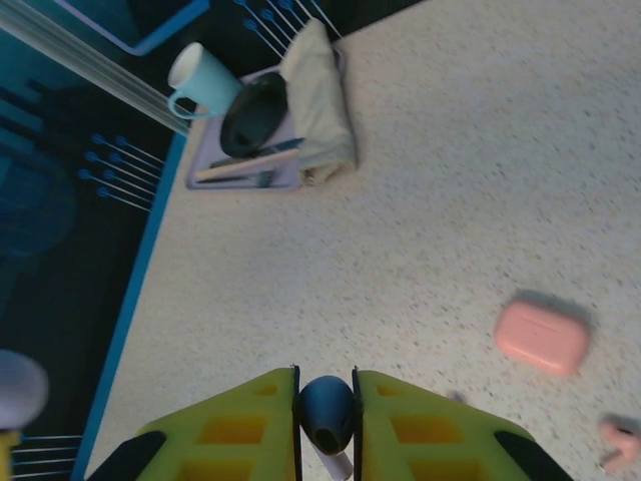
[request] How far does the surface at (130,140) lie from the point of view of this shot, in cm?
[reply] ~78.4 cm
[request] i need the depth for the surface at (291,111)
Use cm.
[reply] ~56.4 cm
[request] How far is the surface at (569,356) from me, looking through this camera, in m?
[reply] ~0.264 m
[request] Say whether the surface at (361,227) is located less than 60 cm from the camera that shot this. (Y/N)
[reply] Y
